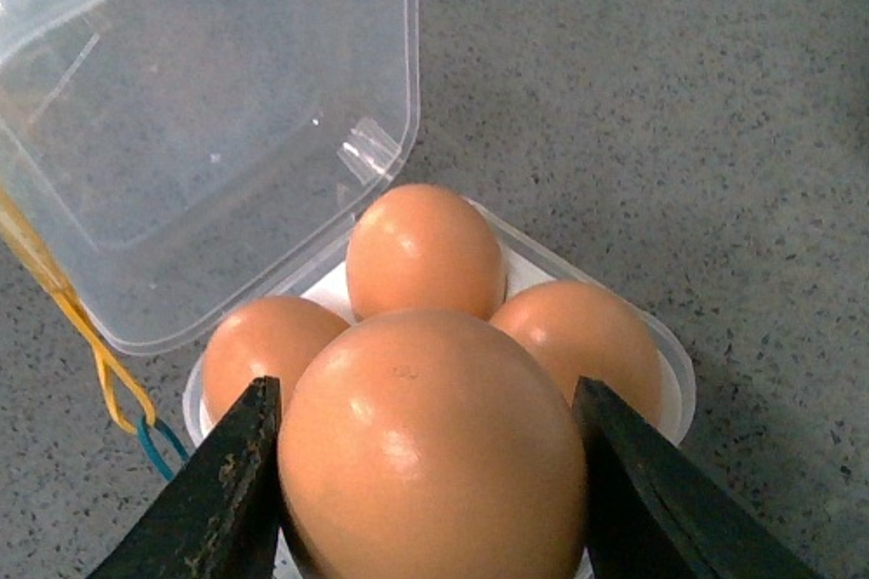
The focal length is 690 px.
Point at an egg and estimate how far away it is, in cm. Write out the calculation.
Location: (433, 465)
Edges: (282, 483), (584, 483)
Size in the image = 584 - 282 = 302 px
True size ≈ 3.7 cm
Distance = focal length · true size / size in the image = 690 · 3.7 / 302 = 8.5 cm
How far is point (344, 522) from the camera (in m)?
0.08
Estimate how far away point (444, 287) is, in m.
0.17
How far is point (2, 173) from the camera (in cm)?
12.2
